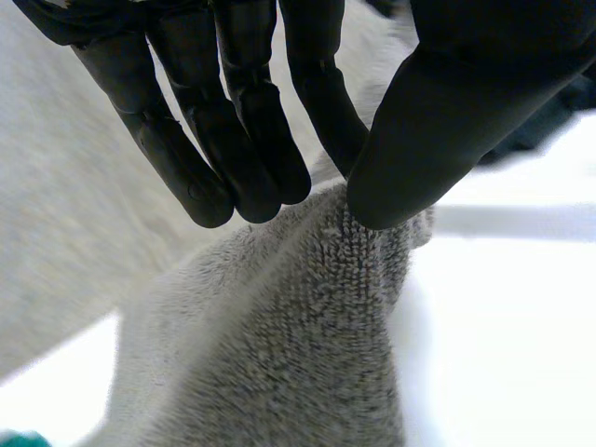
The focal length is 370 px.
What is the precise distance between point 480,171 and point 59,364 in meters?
0.703

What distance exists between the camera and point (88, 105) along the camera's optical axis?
629 mm

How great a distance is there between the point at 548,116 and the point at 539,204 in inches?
8.78

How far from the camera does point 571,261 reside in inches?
12.29

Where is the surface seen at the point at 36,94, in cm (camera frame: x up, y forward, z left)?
(21.5, 59.0, 42.7)

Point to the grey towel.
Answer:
(279,363)

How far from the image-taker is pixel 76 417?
1.307 ft

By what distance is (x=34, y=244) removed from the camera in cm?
60.5

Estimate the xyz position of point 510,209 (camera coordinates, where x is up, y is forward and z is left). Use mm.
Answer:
(19, 416, -243)

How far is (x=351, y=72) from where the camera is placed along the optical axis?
0.918 m

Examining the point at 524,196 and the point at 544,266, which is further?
the point at 524,196

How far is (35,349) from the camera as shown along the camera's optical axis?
2.020ft

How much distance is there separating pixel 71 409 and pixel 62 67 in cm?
52.9

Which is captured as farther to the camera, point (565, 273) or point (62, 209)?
point (62, 209)

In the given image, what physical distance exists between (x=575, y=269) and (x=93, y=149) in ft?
2.302

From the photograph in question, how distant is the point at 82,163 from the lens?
0.632 m

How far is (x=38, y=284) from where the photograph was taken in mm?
611

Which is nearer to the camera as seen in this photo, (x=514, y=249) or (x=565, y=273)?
(x=565, y=273)
